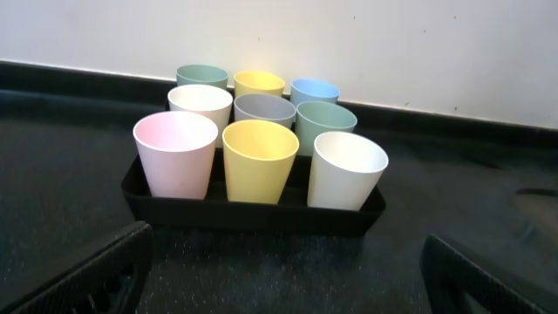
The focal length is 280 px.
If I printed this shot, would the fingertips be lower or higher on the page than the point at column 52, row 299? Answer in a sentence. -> The fingertips are higher in the shot.
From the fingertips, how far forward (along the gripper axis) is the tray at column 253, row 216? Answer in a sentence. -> The forward offset of the tray at column 253, row 216 from the gripper's fingertips along the gripper's axis is 14.4 cm.
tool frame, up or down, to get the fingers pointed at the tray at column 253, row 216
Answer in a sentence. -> In the gripper frame, pointing straight at the tray at column 253, row 216 requires the gripper to move down.
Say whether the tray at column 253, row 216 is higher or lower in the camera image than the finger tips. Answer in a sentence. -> In the camera image, the tray at column 253, row 216 appears higher than the finger tips.
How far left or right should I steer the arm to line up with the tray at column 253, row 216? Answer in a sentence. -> Seen from the wrist camera, the tray at column 253, row 216 is offset from the fingertips by 2.8 cm left.
